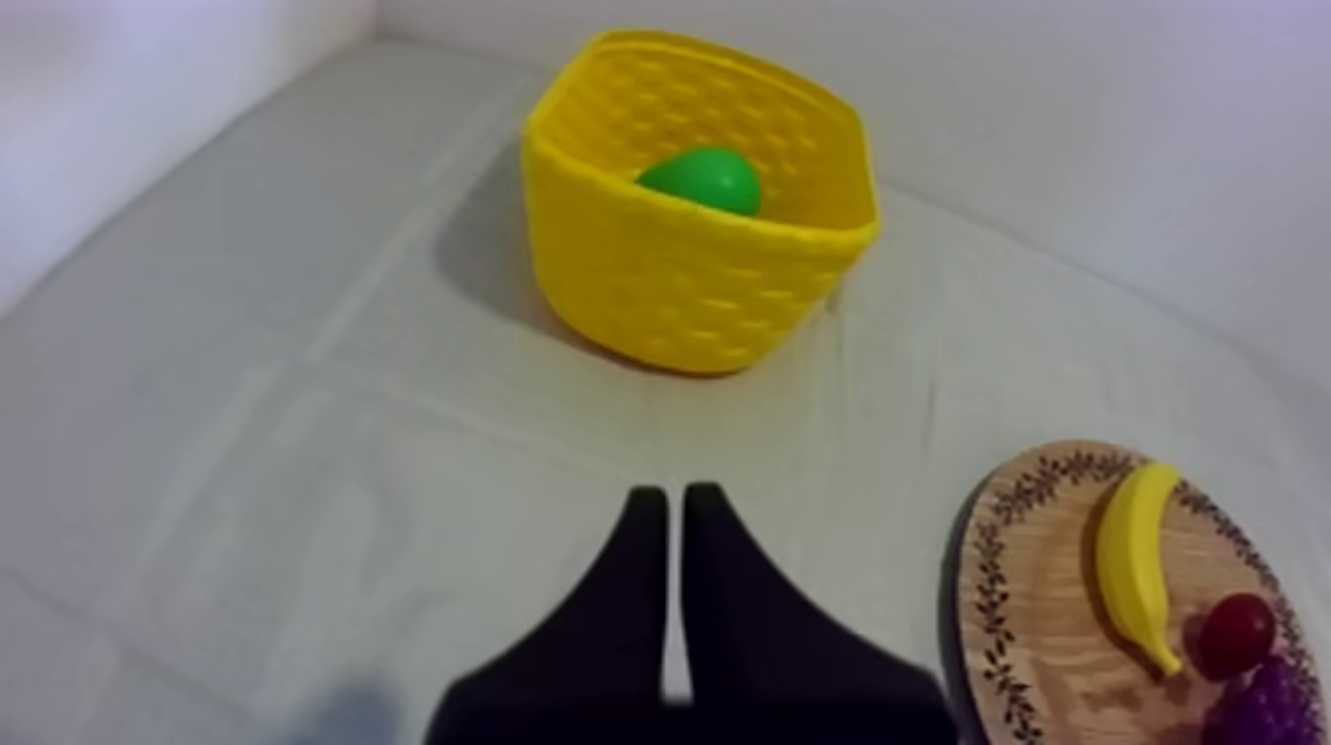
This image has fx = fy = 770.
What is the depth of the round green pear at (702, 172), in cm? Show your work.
Actual size ≈ 6.5 cm
Opposite edges: (664, 161), (759, 189)
Apparent size = sqrt((759 - 664)^2 + (189 - 161)^2) = 99 px
Distance from the camera = focal length * actual size / apparent size = 770 * 6.5 / 99 = 50.6 cm
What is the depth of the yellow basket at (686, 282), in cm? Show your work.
Actual size ≈ 17.5 cm
Opposite edges: (523, 144), (848, 266)
Apparent size = sqrt((848 - 523)^2 + (266 - 144)^2) = 347 px
Distance from the camera = focal length * actual size / apparent size = 770 * 17.5 / 347 = 38.8 cm
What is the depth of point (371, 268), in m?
0.445
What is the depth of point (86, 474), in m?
0.296
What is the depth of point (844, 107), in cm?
49.4
